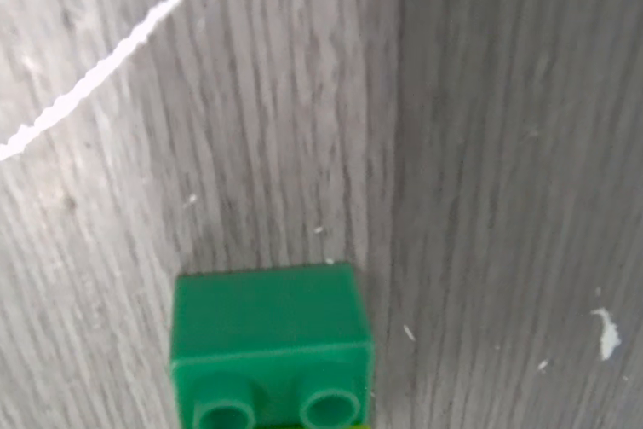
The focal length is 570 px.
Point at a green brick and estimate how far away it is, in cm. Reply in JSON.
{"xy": [269, 333], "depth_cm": 8.6}
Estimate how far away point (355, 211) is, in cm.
9.5
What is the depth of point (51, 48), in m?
0.08
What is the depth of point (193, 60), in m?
0.08
